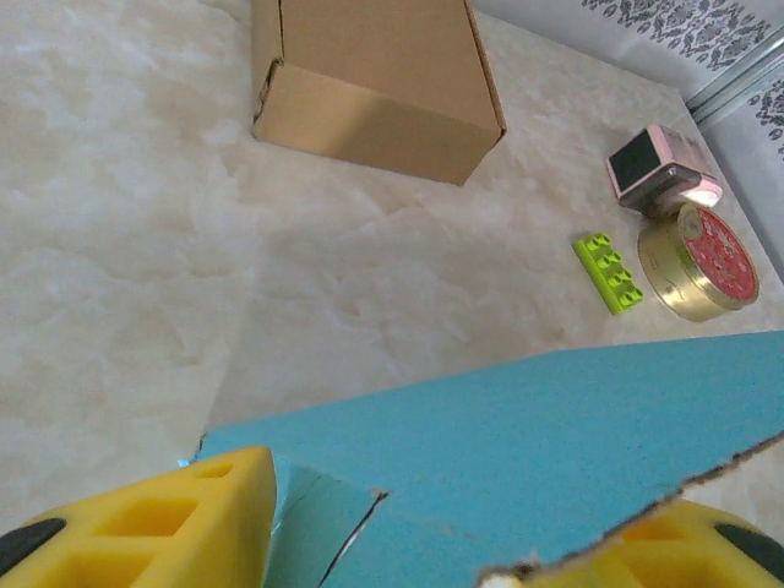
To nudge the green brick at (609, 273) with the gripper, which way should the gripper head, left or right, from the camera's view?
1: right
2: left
1: right

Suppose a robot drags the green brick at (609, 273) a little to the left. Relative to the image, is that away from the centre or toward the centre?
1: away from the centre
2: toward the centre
2: toward the centre

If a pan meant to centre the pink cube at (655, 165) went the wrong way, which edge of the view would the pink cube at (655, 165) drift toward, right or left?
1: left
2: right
2: right

